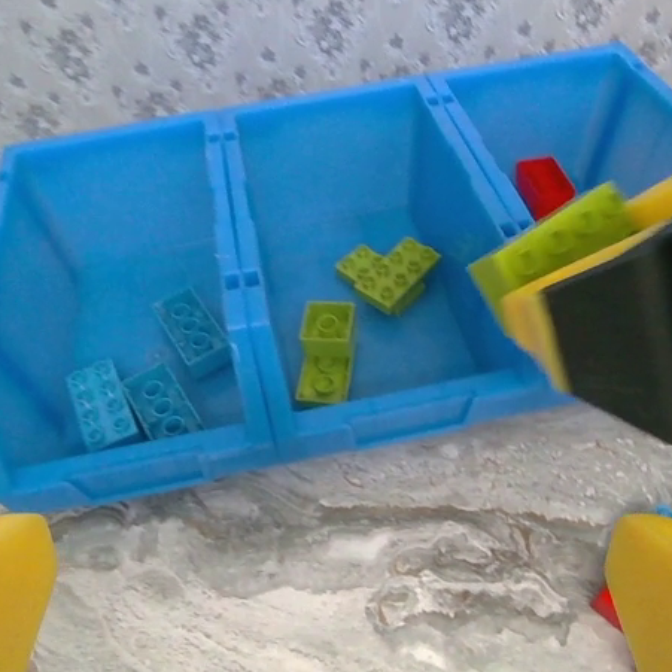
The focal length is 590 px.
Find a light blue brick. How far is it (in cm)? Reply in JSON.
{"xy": [166, 411], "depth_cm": 37.6}
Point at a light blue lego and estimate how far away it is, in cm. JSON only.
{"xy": [106, 422], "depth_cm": 36.6}
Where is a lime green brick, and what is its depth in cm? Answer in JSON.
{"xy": [328, 333], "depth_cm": 37.9}
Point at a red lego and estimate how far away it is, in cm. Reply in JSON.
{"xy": [546, 188], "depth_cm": 47.0}
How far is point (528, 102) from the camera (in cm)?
44.5
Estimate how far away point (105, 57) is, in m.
0.52
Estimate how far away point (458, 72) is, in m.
0.42
